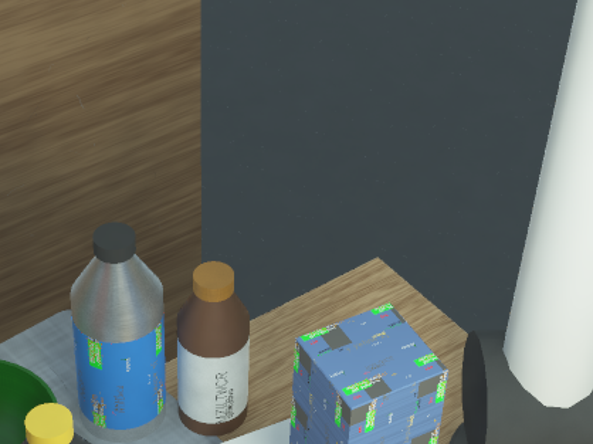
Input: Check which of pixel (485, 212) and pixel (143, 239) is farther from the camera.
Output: pixel (485, 212)
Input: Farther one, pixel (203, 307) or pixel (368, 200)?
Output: pixel (368, 200)
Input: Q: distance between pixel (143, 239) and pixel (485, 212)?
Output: 96 cm
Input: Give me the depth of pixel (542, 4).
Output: 289 cm
